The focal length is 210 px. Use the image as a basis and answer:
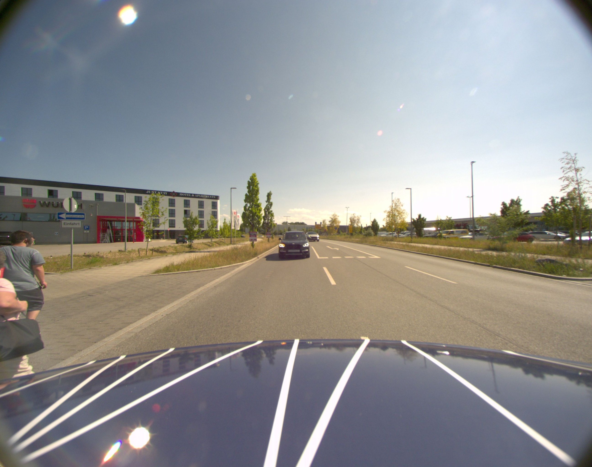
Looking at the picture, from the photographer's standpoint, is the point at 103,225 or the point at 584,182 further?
the point at 103,225

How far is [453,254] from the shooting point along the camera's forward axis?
479 inches

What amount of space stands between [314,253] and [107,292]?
477 inches

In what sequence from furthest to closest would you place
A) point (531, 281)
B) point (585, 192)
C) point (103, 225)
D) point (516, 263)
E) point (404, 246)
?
point (103, 225) → point (404, 246) → point (585, 192) → point (516, 263) → point (531, 281)

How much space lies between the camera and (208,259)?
11.8m

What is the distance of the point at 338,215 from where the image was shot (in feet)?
222

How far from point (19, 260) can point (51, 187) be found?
7390 centimetres

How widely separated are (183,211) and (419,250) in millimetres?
66969

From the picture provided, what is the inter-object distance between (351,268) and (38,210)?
44.3m

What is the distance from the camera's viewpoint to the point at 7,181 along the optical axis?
1843 inches

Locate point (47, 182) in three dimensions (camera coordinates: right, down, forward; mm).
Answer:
(-60029, -12911, 50042)

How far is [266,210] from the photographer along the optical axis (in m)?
29.2

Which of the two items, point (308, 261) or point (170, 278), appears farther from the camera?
point (308, 261)

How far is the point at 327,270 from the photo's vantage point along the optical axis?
8.88 meters

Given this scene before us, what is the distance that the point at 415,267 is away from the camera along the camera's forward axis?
9.62 metres

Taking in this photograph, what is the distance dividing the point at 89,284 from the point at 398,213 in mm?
35802

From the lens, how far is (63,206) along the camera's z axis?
30.7m

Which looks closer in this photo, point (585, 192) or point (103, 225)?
point (585, 192)

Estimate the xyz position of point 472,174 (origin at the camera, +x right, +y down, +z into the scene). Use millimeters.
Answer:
(22763, -7974, 26962)

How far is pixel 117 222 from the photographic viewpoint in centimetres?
3698

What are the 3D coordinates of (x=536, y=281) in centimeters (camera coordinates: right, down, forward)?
(807, 153, 701)

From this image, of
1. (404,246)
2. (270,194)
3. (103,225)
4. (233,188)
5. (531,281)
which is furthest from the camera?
(103,225)

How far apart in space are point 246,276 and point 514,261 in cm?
1109
